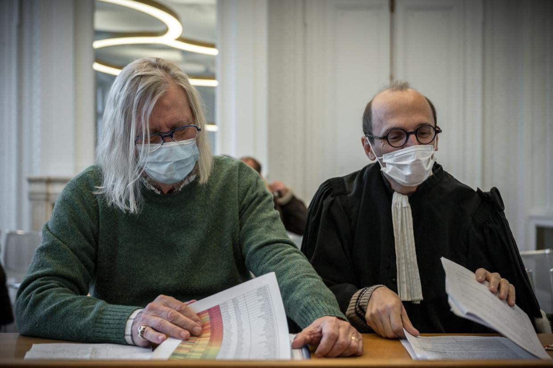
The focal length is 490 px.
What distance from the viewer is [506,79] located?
5734 millimetres

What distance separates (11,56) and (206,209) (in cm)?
475

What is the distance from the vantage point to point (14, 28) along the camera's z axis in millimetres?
5223

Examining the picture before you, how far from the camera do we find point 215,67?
18.5 feet

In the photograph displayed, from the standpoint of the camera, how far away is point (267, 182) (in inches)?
193

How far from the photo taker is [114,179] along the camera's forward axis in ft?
5.14

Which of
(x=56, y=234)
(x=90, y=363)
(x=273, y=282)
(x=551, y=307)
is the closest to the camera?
(x=90, y=363)

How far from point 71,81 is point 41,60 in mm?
351

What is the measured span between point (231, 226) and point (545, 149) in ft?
16.9

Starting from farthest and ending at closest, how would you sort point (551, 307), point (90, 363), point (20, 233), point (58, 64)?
point (58, 64) > point (20, 233) > point (551, 307) > point (90, 363)

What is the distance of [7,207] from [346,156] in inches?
151

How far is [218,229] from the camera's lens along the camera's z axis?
1638 mm

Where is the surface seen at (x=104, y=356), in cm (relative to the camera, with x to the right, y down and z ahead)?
(-39, 39, 111)

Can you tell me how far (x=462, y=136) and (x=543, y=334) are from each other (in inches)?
183

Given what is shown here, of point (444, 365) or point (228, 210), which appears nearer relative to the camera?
point (444, 365)

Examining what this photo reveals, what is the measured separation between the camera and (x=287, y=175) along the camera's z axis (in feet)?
18.6

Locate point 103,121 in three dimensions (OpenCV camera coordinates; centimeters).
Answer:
(-59, -21, 167)

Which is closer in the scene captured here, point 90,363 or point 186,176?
point 90,363

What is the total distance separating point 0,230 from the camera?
526 cm

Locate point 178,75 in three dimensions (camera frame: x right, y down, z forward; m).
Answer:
(-0.33, -0.36, 1.62)

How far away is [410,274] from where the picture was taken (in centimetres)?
165

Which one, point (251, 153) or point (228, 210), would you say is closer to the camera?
point (228, 210)

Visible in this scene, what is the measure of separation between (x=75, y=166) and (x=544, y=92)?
17.5 ft
